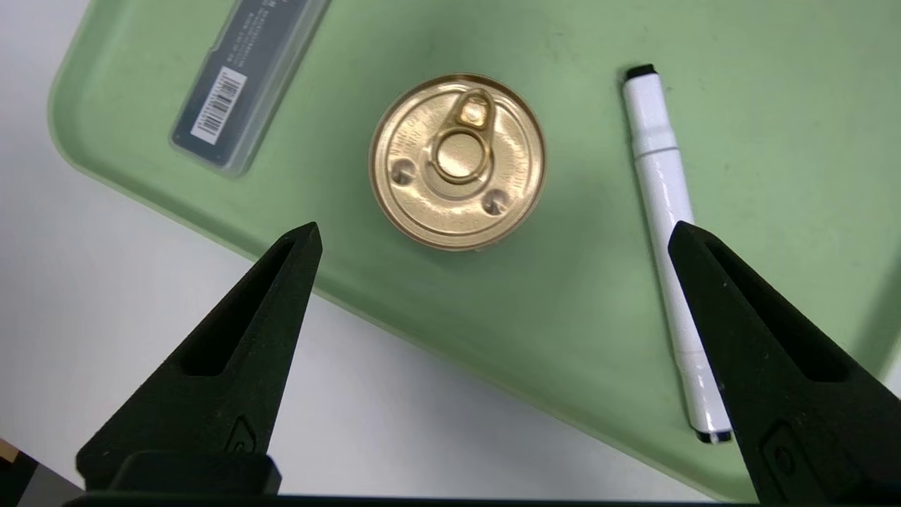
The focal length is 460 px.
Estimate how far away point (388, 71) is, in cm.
21.1
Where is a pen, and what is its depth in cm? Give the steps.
Location: (665, 204)
Edge pixels: (638, 67), (715, 444)
Span in the image = √((715 - 638)² + (444 - 67)²) = 385 px
True span ≈ 15.2 cm
Depth = focal length × true span / span in the image = 460 × 15.2 / 385 = 18.2 cm
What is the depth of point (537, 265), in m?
0.199
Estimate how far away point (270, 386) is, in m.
0.089
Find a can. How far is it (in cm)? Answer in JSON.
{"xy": [457, 160], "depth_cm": 16.9}
